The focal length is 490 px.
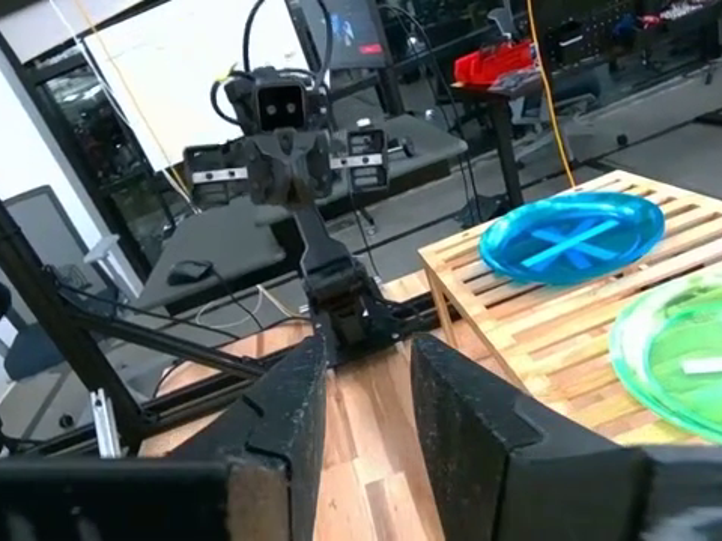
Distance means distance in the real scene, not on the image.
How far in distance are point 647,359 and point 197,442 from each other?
33.4cm

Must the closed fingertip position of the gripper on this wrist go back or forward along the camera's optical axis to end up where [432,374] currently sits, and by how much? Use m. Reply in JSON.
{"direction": "back", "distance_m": 0.022}

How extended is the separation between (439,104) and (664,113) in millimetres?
1521

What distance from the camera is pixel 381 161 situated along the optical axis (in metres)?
0.46

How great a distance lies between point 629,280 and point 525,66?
7.692 ft

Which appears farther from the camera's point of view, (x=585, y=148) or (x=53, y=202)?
(x=585, y=148)

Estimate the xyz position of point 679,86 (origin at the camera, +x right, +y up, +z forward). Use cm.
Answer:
(238.5, 138.7, 385.1)

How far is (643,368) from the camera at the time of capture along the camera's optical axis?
0.32 meters

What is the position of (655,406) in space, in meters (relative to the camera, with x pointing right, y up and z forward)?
(0.166, -0.077, 0.289)

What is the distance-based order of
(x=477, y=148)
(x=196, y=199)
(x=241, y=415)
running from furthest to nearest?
(x=477, y=148) → (x=196, y=199) → (x=241, y=415)

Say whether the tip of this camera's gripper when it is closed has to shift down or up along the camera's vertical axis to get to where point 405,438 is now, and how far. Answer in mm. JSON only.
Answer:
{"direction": "down", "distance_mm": 173}

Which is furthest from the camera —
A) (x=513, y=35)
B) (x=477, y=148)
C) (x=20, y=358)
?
(x=477, y=148)

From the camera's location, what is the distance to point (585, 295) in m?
0.41

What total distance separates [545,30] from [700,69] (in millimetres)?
2525

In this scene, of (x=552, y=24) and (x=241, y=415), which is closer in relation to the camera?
(x=241, y=415)

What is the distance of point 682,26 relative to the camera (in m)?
2.17

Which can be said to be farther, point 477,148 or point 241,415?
point 477,148

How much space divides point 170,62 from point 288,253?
2.48m

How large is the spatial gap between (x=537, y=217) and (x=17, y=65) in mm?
3743

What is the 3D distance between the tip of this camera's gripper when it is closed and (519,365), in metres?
0.28

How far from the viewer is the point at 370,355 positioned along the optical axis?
723 millimetres

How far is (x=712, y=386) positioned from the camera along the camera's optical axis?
0.30 m

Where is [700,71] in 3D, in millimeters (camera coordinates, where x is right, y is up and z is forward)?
(2551, 1505, 3876)

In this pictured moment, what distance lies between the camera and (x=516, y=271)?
46.1 cm

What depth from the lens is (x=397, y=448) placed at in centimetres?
55.4

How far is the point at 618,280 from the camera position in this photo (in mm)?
413

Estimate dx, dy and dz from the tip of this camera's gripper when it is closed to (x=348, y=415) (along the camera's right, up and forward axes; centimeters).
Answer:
(-1.9, -16.7, 51.7)
